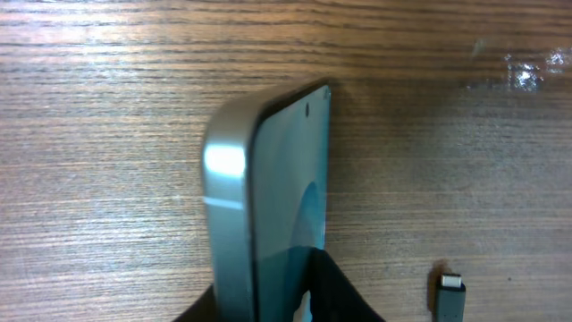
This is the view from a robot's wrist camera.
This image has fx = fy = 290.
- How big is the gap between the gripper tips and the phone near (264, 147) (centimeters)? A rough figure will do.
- Around 6 centimeters, I'd say.
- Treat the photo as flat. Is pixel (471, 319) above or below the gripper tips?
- Pixel (471, 319) appears below the gripper tips in the photo.
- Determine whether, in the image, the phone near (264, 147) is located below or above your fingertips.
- In the image, the phone near (264, 147) is above the fingertips.
